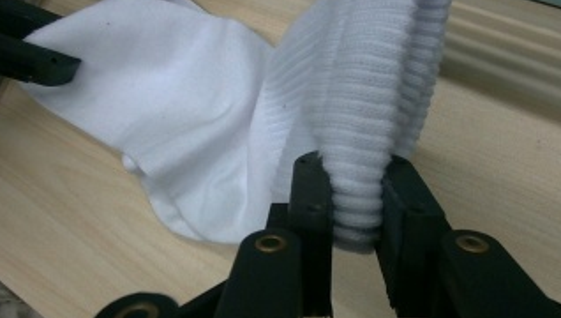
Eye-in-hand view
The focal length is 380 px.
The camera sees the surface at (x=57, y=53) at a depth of 8 inches.
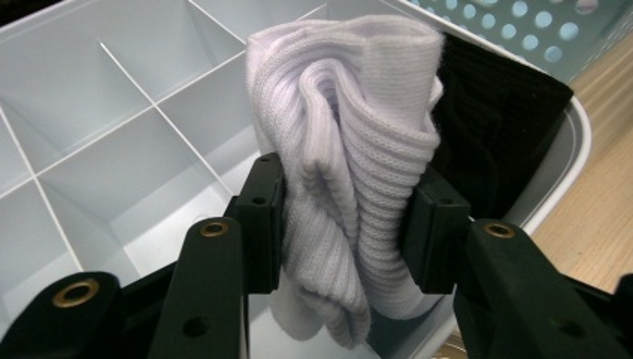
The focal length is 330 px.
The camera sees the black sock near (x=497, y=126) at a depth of 5 inches.
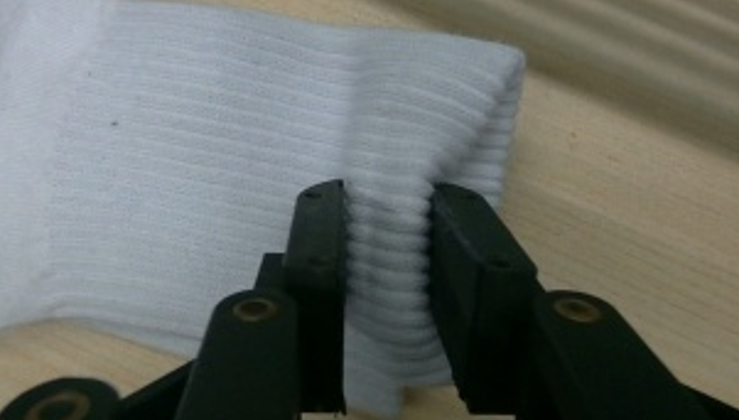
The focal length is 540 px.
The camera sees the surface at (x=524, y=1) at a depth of 5 inches.
